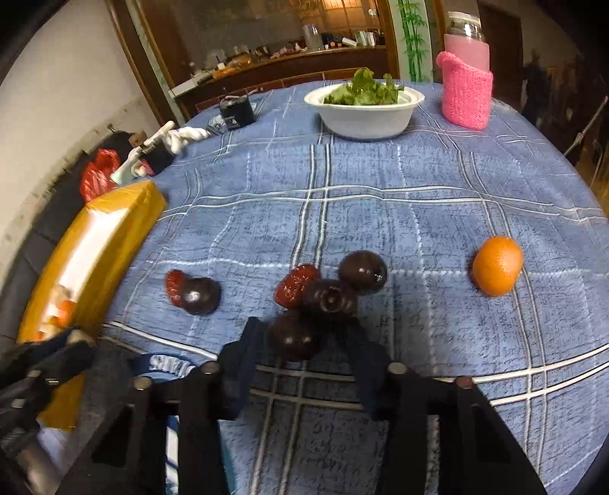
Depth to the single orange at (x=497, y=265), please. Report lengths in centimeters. About 9.4 cm.
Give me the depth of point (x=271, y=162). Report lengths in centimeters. About 22.9 cm.
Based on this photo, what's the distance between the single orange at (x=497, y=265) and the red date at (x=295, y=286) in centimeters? About 11.7 cm.
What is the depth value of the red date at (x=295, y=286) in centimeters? About 13.1 cm.
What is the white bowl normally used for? It is normally used for holding or serving food.
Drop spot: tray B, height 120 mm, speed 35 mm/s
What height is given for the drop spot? 120 mm
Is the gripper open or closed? Partly open
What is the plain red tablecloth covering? The tablecloth is not plain red; it is blue with pale lines, and it covers the table.
